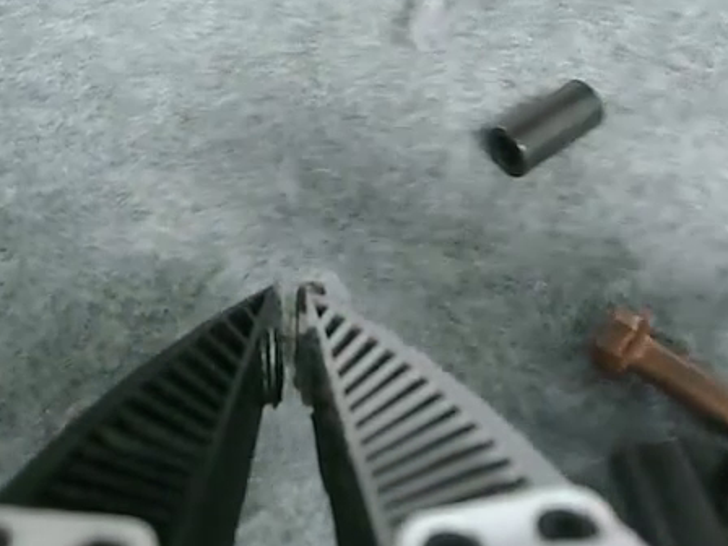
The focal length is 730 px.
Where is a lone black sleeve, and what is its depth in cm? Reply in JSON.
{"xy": [545, 124], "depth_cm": 22.7}
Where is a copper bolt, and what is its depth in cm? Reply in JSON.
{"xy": [707, 394], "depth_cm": 17.9}
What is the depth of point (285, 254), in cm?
22.3
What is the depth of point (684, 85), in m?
0.25
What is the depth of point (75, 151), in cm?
25.5
